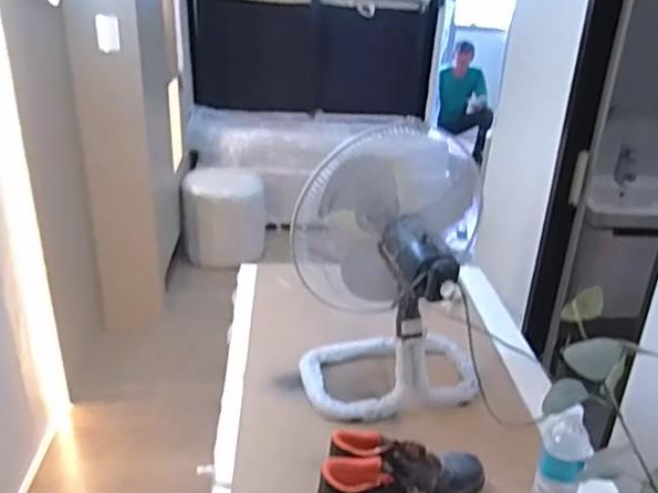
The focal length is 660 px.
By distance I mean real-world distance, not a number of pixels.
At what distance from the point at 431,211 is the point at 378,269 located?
172mm

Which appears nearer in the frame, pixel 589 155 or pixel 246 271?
pixel 246 271

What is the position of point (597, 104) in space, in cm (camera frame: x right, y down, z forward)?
(89.8, -47.4, 215.1)

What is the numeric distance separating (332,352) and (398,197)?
381mm

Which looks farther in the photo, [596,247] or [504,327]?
[596,247]

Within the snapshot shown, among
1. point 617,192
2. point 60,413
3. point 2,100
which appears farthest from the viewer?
point 617,192

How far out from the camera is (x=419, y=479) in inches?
42.89

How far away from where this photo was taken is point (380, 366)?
59.08 inches

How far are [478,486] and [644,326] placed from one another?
78.2 centimetres

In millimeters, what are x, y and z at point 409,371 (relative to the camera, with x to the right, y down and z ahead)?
(171, 264, 1358)

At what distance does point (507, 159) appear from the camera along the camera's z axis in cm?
269.2

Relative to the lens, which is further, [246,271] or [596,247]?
[596,247]

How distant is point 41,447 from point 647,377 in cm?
192.8

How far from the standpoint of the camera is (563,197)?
2.240 meters

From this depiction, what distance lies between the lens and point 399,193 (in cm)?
139.5

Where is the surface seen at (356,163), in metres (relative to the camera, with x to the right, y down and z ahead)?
(0.056, -0.160, 1.278)

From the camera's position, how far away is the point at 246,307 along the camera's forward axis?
1756mm

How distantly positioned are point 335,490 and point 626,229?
73.66 inches

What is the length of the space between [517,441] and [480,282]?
0.633 metres

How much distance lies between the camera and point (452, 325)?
1.654 metres

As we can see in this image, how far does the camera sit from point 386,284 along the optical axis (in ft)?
4.760

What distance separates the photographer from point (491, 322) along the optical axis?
1717 millimetres

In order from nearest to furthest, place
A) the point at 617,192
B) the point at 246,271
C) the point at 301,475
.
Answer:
the point at 301,475, the point at 246,271, the point at 617,192
